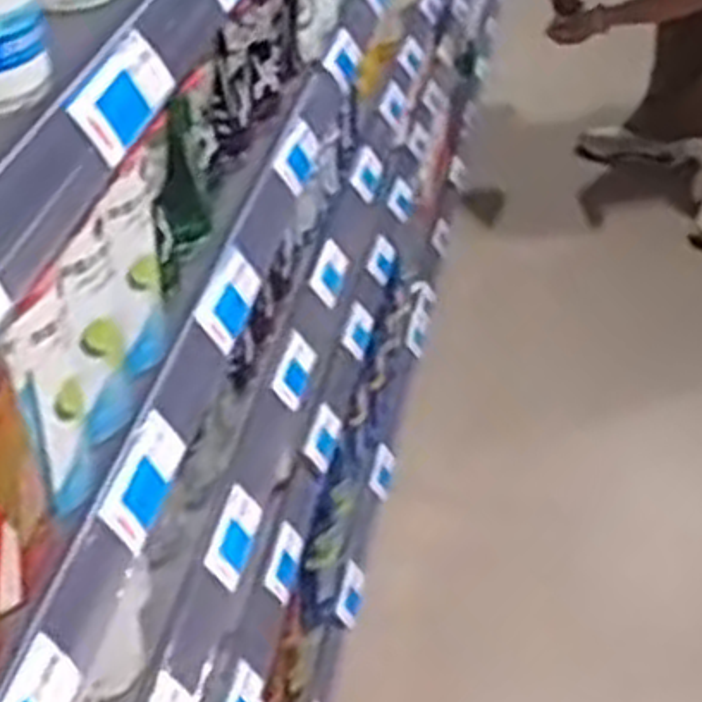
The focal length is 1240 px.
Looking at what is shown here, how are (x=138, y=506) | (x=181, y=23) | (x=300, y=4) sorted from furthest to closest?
(x=300, y=4) → (x=138, y=506) → (x=181, y=23)

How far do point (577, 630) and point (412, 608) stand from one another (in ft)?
0.799

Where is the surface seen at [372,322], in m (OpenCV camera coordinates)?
(0.033, -0.045, 1.908)

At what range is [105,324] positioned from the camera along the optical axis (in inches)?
30.55

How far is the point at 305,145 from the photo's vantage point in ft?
3.925

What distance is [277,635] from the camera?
1466 millimetres

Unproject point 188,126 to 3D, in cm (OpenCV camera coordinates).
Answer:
(-12.1, -16.7, 91.4)

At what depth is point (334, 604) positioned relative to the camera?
1.745 metres

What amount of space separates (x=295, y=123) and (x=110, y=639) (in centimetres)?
49.7

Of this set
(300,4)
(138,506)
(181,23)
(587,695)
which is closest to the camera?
(181,23)

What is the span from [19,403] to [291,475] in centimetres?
86.8

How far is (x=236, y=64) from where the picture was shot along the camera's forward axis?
104.4cm

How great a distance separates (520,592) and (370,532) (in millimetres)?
257

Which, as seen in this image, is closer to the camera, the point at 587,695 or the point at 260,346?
the point at 260,346

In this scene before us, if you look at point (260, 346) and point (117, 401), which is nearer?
point (117, 401)

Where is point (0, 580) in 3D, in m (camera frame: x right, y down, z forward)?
(-0.183, 0.118, 0.673)

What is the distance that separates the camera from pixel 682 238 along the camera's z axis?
279.3cm

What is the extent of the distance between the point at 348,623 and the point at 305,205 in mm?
630

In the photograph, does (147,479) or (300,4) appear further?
(300,4)

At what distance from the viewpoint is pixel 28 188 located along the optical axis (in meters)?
0.555

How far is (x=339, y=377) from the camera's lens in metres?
1.773

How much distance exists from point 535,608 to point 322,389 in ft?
1.412

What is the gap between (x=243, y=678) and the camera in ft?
4.422
